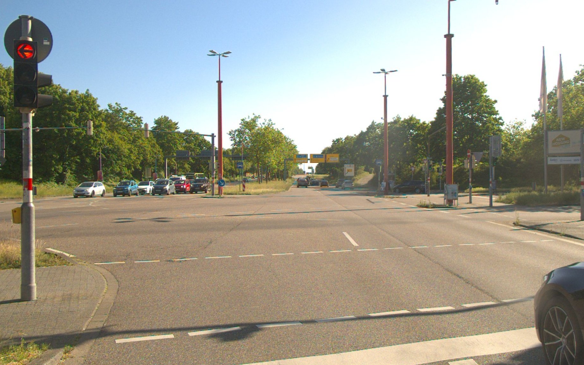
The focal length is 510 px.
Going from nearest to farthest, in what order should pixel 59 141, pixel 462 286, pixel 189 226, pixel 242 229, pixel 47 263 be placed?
1. pixel 462 286
2. pixel 47 263
3. pixel 242 229
4. pixel 189 226
5. pixel 59 141

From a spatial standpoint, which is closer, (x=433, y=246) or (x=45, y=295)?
(x=45, y=295)

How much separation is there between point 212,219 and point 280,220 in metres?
2.59

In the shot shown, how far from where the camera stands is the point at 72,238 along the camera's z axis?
1367 centimetres

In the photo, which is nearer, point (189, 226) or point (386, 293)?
point (386, 293)

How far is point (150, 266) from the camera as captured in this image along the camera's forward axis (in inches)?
372

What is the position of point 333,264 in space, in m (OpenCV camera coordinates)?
(0.78, 1.47, 9.67)

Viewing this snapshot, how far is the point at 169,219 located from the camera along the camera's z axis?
64.3ft

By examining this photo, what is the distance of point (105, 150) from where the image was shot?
246 feet

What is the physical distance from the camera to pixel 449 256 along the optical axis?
1084 cm

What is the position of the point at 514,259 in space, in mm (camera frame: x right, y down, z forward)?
(4522, 1482, 10410)

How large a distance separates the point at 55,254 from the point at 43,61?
4318 mm

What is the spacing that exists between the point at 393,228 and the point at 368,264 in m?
7.33

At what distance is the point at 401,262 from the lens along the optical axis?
32.3 feet

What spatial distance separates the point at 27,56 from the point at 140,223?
12161 millimetres

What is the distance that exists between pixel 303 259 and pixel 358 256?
123cm

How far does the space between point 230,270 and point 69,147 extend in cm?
6567

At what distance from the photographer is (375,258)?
10.6m

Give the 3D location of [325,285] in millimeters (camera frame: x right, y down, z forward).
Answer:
(497, 1481, 7730)

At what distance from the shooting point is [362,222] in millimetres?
18466

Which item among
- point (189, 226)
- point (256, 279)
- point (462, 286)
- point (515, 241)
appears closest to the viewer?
point (462, 286)

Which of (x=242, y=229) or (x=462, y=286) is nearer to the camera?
(x=462, y=286)

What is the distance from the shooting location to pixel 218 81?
157ft
